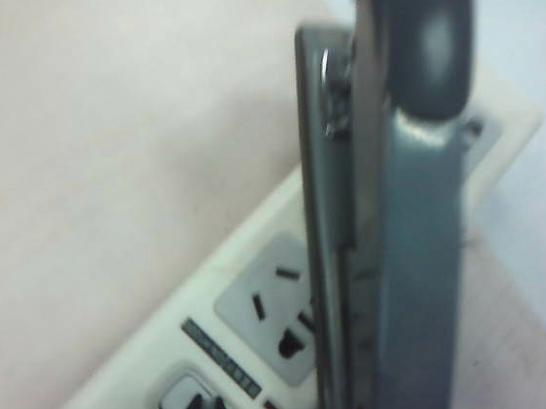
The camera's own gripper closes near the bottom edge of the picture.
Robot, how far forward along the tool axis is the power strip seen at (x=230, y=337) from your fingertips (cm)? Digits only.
3.1
